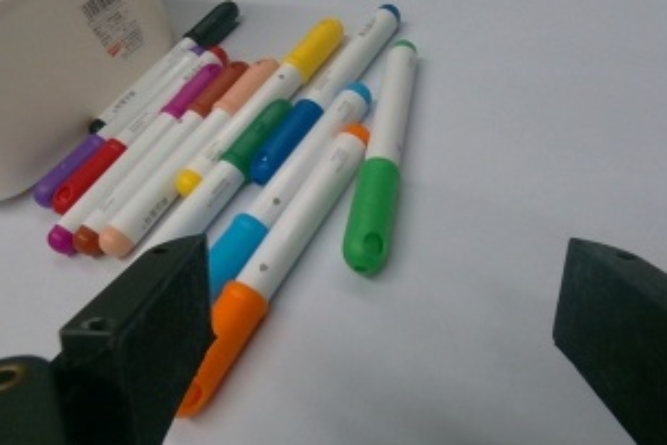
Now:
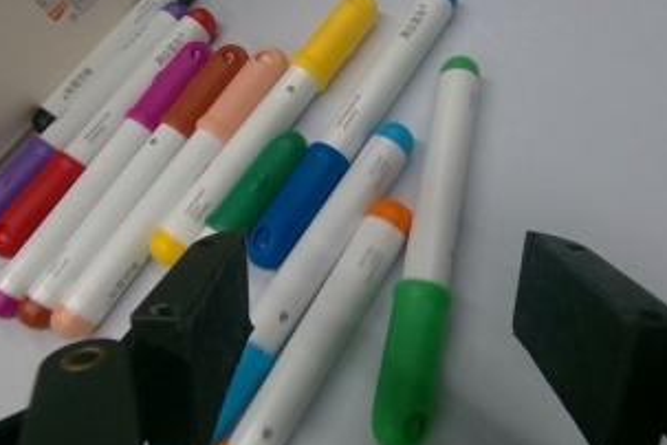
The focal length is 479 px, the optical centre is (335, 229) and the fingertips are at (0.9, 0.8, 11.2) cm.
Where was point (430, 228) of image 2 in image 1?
[382, 134]
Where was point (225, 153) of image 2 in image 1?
[232, 120]
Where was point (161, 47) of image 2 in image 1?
[187, 71]
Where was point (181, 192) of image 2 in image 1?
[200, 146]
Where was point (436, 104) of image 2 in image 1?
[386, 70]
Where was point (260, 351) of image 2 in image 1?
[260, 223]
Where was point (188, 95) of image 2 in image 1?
[206, 92]
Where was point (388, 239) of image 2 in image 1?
[352, 143]
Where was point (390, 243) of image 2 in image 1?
[353, 146]
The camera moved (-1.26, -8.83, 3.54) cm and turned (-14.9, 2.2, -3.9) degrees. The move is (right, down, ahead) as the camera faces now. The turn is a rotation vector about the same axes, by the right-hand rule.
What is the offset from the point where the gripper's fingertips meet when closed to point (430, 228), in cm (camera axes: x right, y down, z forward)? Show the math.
Same point in image 1: (382, 134)
Lens distortion: small
With the camera's turn undone = (382, 134) rotated by (14.9, -2.2, 3.9) degrees = (378, -2)
Shift in y = -2 - 228 = -230 px
Pixels from centre = -2 - 229 = -231 px
Depth = (focal length · move down - pixels from centre · move ahead) / shift = (479 · (-8.83) - (-231) · 3.54) / (-230) = (-4229.57 - (-817.74)) / (-230) = -3411.83 / (-230) = 14.8 cm
Right of the camera = (x - centre x) · depth / focal length = (430 - 335) · 14.8 / 479 = 2.9 cm
Down from the camera = (y - centre y) · depth / focal length = (228 - 229) · 14.8 / 479 = 0.0 cm
From the fingertips = (right, down, depth) - fingertips = (2.9, 0.0, 14.8) - (0.9, 0.8, 11.2) = (2.0, -0.8, 3.6) cm
Would closing now pinch that exact spot? no
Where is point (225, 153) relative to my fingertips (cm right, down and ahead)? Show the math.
Same point in image 1: (232, 120)
Lens distortion: small
With the camera's turn undone = (232, 120) rotated by (14.9, -2.2, 3.9) degrees = (214, -33)
Shift in y = -33 - 153 = -186 px
Pixels from centre = -33 - 229 = -262 px
Depth = (focal length · move down - pixels from centre · move ahead) / shift = (479 · (-8.83) - (-262) · 3.54) / (-186) = (-4229.57 - (-927.48)) / (-186) = -3302.09 / (-186) = 17.8 cm
Right of the camera = (x - centre x) · depth / focal length = (225 - 335) · 17.8 / 479 = -4.1 cm
Down from the camera = (y - centre y) · depth / focal length = (153 - 229) · 17.8 / 479 = -2.8 cm
From the fingertips = (right, down, depth) - fingertips = (-4.1, -2.8, 17.8) - (0.9, 0.8, 11.2) = (-5.0, -3.6, 6.6) cm
Would closing now pinch that exact spot? no
